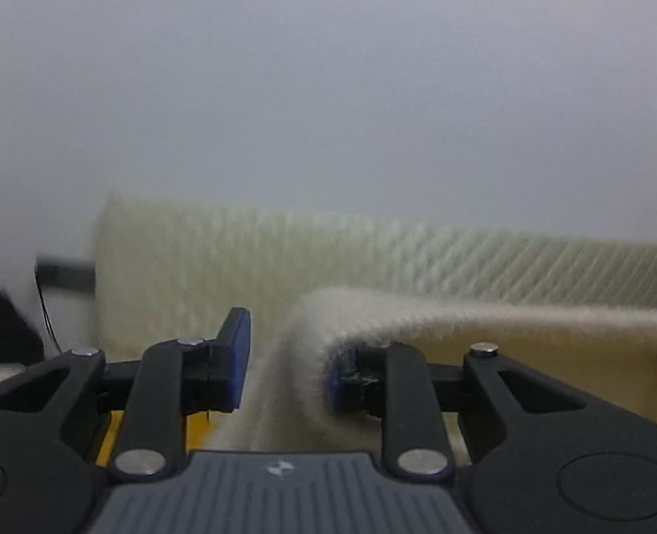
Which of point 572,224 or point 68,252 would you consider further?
point 572,224

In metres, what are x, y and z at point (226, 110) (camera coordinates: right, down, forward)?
(-0.237, -0.366, 1.062)

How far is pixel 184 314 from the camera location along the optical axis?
117.7cm

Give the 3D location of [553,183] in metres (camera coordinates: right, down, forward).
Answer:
(0.645, -0.219, 1.240)

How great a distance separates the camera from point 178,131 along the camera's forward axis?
1.054 metres

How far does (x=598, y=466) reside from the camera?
0.058 metres

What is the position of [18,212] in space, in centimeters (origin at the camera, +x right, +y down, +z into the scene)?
(-78.9, -11.9, 103.0)

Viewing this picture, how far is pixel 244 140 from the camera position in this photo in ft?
3.560

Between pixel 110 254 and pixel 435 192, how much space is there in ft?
2.776

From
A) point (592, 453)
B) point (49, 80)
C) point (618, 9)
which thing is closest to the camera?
point (592, 453)

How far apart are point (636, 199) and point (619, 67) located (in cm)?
41.9

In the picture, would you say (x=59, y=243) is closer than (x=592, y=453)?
No

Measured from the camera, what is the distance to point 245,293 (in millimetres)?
1185

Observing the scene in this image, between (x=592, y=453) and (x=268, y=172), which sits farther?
(x=268, y=172)

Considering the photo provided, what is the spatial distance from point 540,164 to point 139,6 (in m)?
1.141

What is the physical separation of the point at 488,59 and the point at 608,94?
0.443 meters

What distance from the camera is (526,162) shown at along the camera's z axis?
1.213 meters

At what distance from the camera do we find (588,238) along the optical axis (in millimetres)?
1271

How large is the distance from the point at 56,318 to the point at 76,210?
1.103 ft

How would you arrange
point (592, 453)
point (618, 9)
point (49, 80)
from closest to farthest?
point (592, 453)
point (49, 80)
point (618, 9)

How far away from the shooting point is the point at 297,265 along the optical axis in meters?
1.189

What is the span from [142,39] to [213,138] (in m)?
0.307

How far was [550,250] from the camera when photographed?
4.119ft
